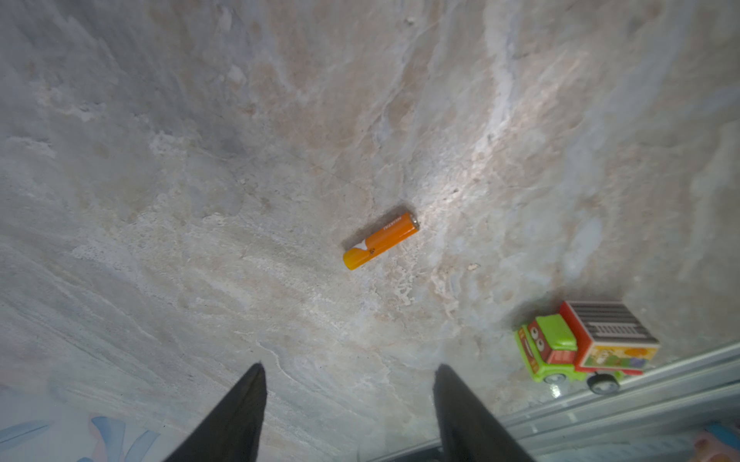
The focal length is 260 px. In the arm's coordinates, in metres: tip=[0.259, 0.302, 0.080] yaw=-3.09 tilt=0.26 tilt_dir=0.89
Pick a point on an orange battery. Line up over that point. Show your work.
Orange battery: at (404, 225)
Spot straight below the gripper: (365, 266)
Gap right in the picture ≈ 0.017 m
Gap up in the picture ≈ 0.025 m
Picture right, in the arm's axes = (cos(yaw), sin(yaw)) = (cos(-3.09), sin(-3.09)) = (-0.999, -0.052)
Picture up, in the arm's axes = (-sin(yaw), cos(yaw)) = (0.052, -0.999)
Move = gap right × picture right + gap up × picture up = 0.017 × (-0.999, -0.052) + 0.025 × (0.052, -0.999) = (-0.016, -0.026) m
Goal = tip + move = (0.259, 0.302) + (-0.016, -0.026) = (0.243, 0.276) m
Length of the move = √((-0.016)² + (-0.026)²) = 0.031 m
Lined up already (within 0.02 m)? 0.031 ≥ 0.02, so no
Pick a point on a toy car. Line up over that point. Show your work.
Toy car: at (594, 339)
Spot straight below the gripper: (365, 266)
Gap right in the picture ≈ 0.114 m
Gap up in the picture ≈ -0.019 m
Picture right, in the arm's axes = (cos(yaw), sin(yaw)) = (cos(-3.09), sin(-3.09)) = (-0.999, -0.052)
Picture up, in the arm's axes = (-sin(yaw), cos(yaw)) = (0.052, -0.999)
Move = gap right × picture right + gap up × picture up = 0.114 × (-0.999, -0.052) + (-0.019) × (0.052, -0.999) = (-0.115, 0.013) m
Goal = tip + move = (0.259, 0.302) + (-0.115, 0.013) = (0.144, 0.315) m
Length of the move = √((-0.115)² + 0.013²) = 0.116 m
Lined up already (within 0.02 m)? 0.116 ≥ 0.02, so no
